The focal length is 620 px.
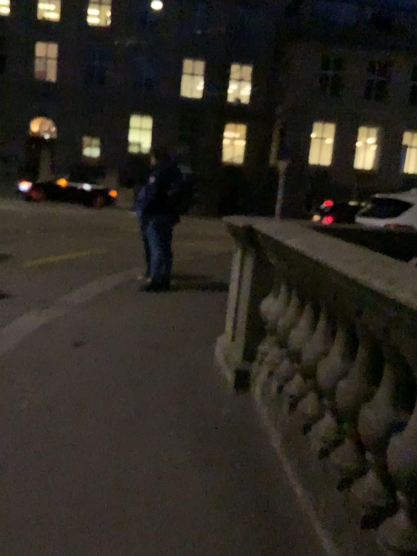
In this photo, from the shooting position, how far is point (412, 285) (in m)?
1.84

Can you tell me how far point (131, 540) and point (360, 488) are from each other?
84 centimetres

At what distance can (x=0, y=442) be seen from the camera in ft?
9.67

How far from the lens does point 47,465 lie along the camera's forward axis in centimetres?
275

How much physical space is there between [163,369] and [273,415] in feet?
3.95

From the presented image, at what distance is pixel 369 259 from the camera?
2222 millimetres

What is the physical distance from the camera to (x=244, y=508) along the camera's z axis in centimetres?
253

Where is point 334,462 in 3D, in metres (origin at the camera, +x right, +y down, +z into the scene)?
(0.49, 0.72, 2.42)

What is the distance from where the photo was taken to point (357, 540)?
2.07 metres

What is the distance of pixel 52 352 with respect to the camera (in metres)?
4.46

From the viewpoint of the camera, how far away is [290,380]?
3100 mm

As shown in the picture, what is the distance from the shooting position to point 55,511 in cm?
238

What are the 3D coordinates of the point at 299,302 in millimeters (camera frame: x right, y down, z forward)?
(451, 124, 3096)

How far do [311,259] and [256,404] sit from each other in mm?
1399

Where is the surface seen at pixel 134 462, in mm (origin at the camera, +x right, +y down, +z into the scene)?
(-343, 853, 2846)
